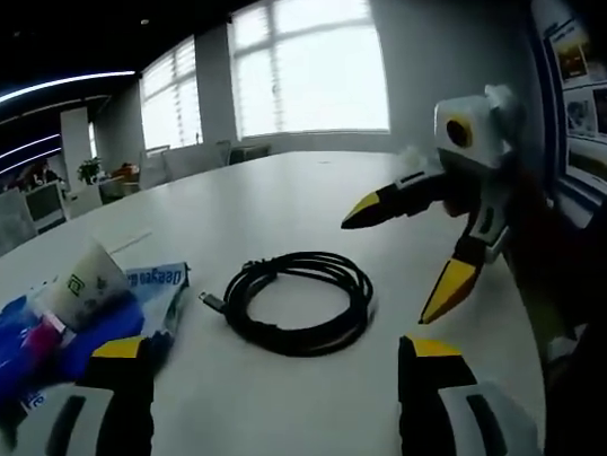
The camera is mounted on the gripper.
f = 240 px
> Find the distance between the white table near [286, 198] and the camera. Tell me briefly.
Measured from the camera, the white table near [286, 198] is 21.4 in away.
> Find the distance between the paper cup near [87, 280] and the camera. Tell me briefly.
Measured from the camera, the paper cup near [87, 280] is 5.6 in away.
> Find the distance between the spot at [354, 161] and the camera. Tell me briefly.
Measured from the camera, the spot at [354, 161] is 41.7 in away.
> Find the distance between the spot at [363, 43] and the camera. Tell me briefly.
Measured from the camera, the spot at [363, 43] is 64.3 in away.
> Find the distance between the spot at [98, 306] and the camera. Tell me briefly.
Measured from the camera, the spot at [98, 306] is 5.9 in away.
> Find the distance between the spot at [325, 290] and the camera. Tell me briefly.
Measured from the camera, the spot at [325, 290] is 8.8 in away.
